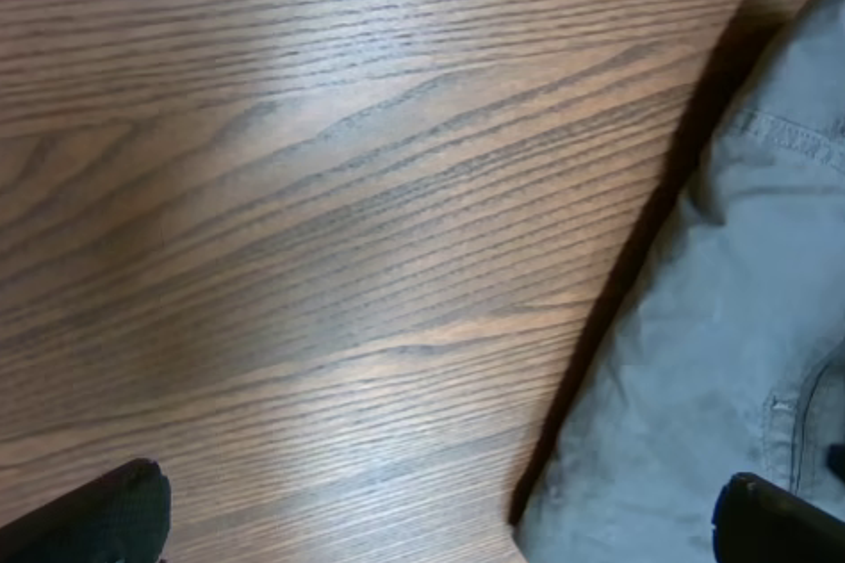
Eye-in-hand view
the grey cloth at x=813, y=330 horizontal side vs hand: right
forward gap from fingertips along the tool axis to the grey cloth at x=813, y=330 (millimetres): 220
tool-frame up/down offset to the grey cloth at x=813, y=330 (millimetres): down: 97
